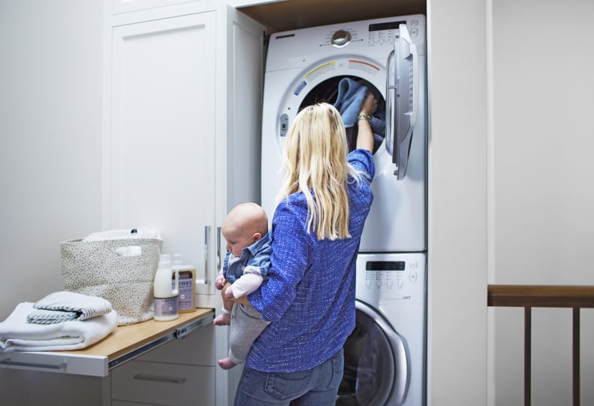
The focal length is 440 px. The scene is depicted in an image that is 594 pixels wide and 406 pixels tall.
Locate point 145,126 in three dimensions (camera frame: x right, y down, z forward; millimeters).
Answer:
(-659, -331, 1923)

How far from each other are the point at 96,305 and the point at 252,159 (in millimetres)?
927

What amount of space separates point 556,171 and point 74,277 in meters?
2.23

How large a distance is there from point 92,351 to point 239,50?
130 centimetres

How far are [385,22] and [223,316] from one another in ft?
4.39

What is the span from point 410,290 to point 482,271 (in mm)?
313

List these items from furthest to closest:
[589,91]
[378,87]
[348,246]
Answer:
1. [589,91]
2. [378,87]
3. [348,246]

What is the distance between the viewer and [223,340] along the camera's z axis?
1.81m

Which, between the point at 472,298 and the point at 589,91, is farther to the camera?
the point at 589,91

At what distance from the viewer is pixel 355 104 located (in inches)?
71.7

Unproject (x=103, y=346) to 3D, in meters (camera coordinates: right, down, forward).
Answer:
(-0.59, 0.44, 1.35)

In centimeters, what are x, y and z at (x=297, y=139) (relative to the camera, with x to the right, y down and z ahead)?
(0, -21, 145)

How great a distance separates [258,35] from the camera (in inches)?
82.2

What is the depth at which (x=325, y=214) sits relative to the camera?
4.23 ft

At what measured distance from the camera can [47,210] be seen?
178 cm

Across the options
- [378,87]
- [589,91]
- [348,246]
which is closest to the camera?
[348,246]

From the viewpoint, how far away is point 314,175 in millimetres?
1361

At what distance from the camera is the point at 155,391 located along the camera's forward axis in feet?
6.11

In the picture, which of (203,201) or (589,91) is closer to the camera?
(203,201)

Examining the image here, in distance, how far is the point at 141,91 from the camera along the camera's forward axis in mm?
1934

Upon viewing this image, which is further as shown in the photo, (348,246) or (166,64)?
(166,64)

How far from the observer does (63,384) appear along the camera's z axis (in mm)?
1953

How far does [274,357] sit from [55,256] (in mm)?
1083
